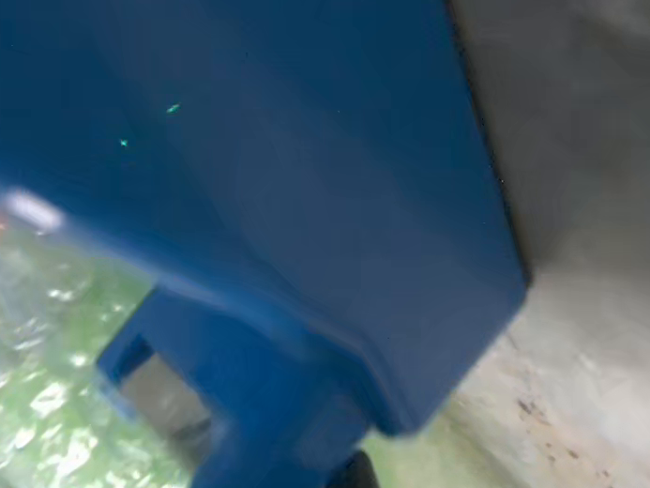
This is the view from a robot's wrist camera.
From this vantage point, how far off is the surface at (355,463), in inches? 3.7
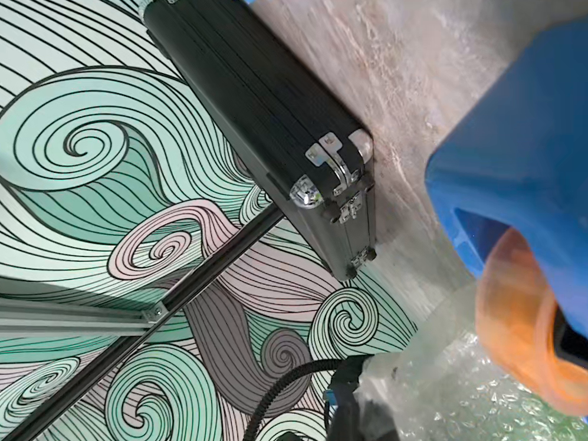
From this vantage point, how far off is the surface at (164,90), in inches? 17.6
